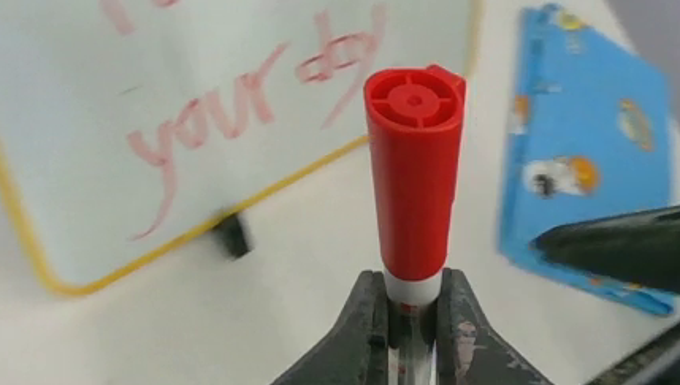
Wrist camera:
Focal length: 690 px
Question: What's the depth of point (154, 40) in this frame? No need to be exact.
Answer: About 347 mm

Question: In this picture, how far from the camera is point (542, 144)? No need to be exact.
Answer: About 598 mm

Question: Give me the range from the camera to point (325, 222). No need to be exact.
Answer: About 489 mm

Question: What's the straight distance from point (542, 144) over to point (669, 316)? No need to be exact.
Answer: About 194 mm

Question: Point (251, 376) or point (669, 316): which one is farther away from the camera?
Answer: Point (669, 316)

